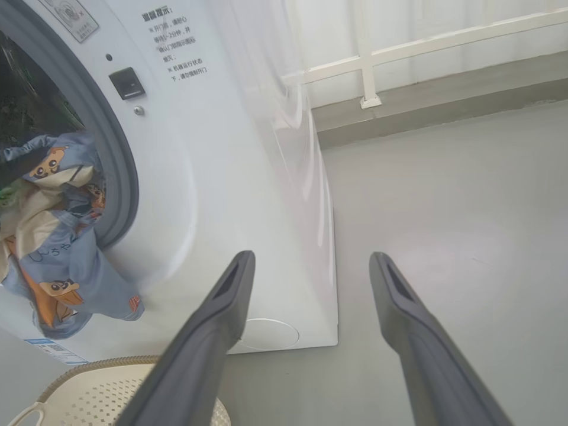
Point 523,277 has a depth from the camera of 43.2 cm.
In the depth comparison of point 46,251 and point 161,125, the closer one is point 161,125.
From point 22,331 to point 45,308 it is 24.4 cm.
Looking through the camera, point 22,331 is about 48.8 cm away.
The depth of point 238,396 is 46.1 cm.
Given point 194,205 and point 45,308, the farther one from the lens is point 45,308.
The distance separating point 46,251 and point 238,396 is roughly 34.1 cm.
